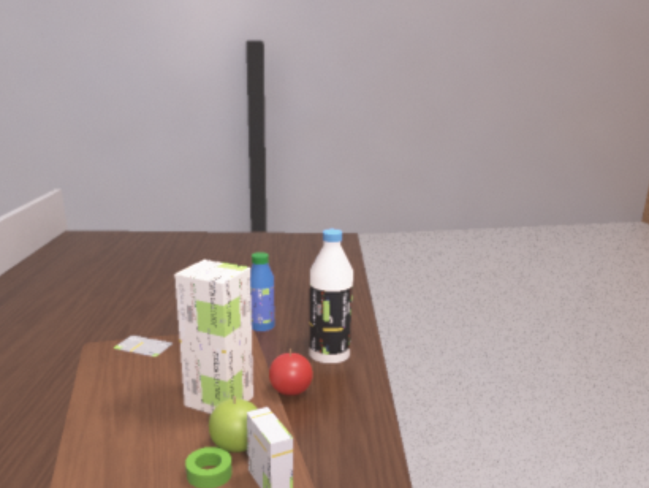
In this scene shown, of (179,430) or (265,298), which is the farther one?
(265,298)

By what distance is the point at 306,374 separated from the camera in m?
0.859

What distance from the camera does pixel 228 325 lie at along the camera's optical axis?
78.1 centimetres

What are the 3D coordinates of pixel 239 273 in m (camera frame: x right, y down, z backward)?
(-0.112, 0.039, -0.792)

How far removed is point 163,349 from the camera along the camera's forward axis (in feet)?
3.309

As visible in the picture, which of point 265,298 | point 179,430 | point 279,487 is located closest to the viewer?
point 279,487

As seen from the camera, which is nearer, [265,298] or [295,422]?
[295,422]

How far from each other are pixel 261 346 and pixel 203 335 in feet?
0.837

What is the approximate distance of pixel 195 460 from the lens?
2.277ft

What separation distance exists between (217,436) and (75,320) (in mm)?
536

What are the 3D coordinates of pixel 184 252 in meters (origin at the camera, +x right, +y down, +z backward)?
(-0.360, 0.022, -1.537)

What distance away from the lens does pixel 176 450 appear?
740 millimetres

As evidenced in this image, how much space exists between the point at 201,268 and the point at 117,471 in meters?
0.277

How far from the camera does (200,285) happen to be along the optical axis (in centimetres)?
77.1

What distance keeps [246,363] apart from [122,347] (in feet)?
0.961

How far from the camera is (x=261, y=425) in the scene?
0.660m

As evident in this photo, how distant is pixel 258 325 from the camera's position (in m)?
1.088
